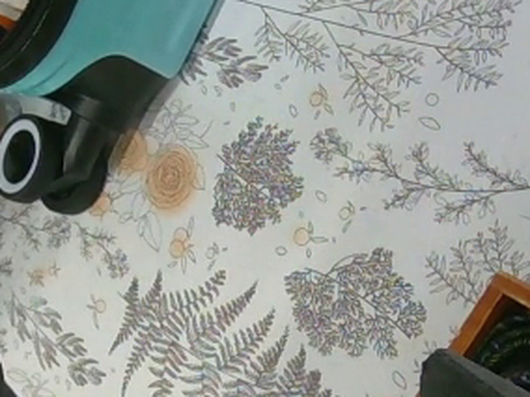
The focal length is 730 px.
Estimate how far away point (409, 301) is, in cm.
33.7
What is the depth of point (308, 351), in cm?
36.4
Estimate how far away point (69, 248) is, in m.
0.475
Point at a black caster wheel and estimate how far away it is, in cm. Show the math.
Location: (28, 153)
Endpoints: (27, 116), (27, 202)
Span in pixels = 202 - 116 = 86 px
Physical span ≈ 5.2 cm
Depth = focal length * physical span / span in pixels = 730 * 5.2 / 86 = 44.1 cm
